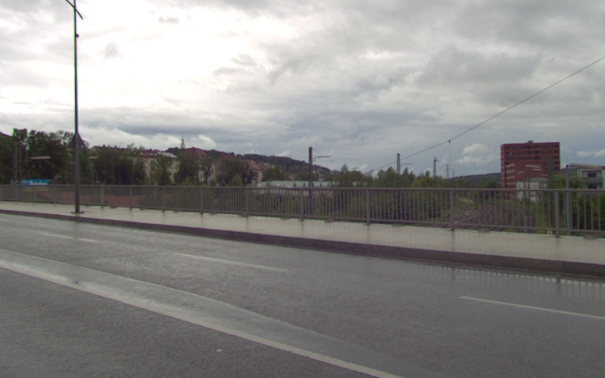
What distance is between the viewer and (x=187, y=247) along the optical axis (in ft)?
39.4

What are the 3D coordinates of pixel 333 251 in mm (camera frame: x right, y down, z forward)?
(679, 1336, 11789)

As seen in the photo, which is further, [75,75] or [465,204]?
[75,75]

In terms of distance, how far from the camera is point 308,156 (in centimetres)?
7576

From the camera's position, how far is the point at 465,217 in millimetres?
13081

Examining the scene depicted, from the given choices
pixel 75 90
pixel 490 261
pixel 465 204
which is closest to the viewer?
pixel 490 261

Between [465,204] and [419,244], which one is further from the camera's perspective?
[465,204]

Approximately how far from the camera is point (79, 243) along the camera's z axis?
12.6 meters

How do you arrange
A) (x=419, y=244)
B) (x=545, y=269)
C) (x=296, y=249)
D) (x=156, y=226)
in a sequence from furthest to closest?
(x=156, y=226) > (x=296, y=249) > (x=419, y=244) > (x=545, y=269)

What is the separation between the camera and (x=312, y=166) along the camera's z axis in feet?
249

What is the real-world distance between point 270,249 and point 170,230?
4924 millimetres

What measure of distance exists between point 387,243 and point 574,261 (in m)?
3.75

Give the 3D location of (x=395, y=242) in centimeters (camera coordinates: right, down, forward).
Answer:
(200, 112, 1168)

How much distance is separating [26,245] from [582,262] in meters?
11.2

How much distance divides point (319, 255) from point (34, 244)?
6.70 meters

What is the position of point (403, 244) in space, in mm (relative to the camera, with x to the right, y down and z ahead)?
(2132, 1126, 11384)

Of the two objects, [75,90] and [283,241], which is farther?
[75,90]

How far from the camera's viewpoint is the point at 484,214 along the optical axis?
12615 millimetres

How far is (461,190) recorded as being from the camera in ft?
42.9

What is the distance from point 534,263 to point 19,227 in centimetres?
1546

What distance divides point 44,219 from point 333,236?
13.8 m

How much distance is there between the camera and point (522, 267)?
920cm

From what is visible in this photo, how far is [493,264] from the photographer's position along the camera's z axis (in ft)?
31.2
